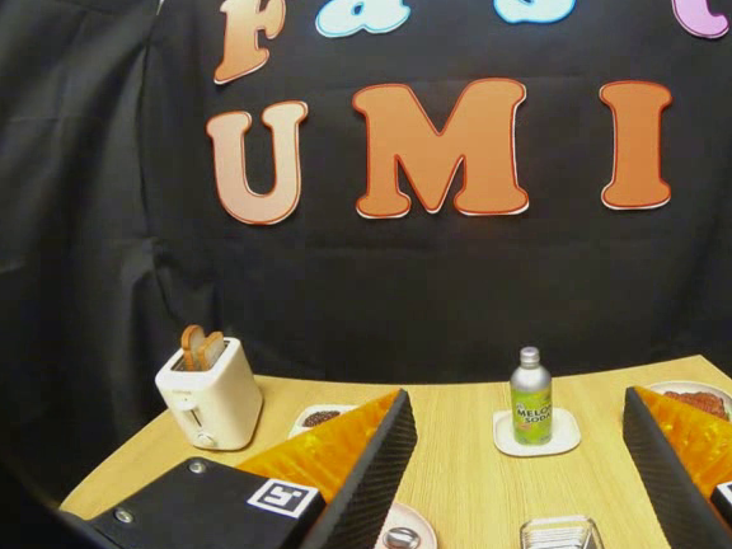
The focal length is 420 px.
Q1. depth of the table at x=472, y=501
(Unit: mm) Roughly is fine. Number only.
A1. 468

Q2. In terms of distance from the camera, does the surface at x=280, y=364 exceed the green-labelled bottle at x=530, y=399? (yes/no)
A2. Yes

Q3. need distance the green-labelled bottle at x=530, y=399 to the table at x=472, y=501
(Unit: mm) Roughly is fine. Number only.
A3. 186

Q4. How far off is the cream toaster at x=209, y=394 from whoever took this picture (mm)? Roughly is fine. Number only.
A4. 594

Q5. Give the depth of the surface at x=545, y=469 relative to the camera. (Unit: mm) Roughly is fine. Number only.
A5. 494

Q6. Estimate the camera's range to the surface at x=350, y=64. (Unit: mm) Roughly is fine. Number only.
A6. 779

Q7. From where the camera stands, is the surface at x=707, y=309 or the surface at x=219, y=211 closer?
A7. surface at x=707, y=309

